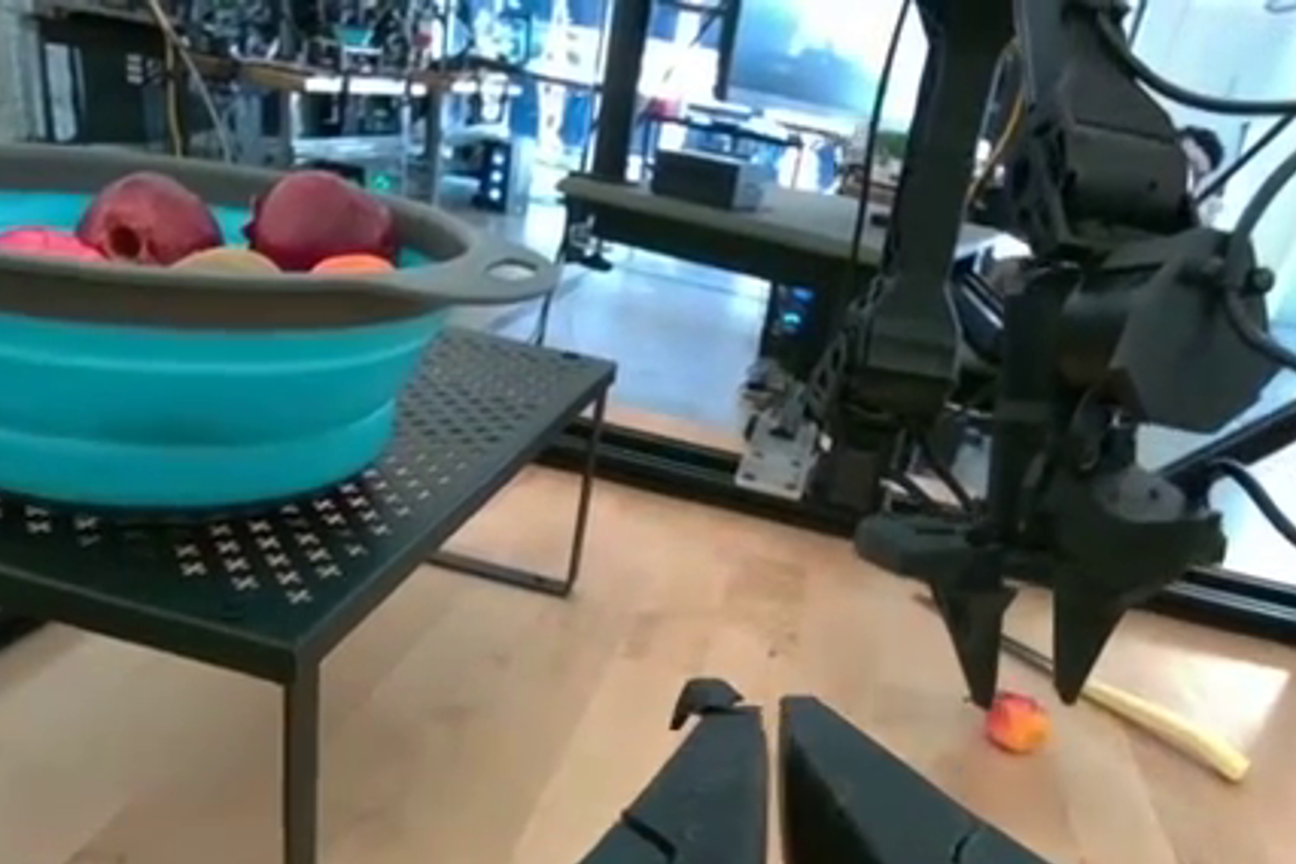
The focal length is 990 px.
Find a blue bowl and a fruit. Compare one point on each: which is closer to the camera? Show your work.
Blue bowl: pixel (104, 384), depth ≈ 23.7 cm
Fruit: pixel (320, 217), depth ≈ 33.6 cm
Compare the depths: 23.7 < 33.6
Closer to the camera: blue bowl
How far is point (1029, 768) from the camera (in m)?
0.49
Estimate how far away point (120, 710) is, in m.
0.41
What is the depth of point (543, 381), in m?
0.47
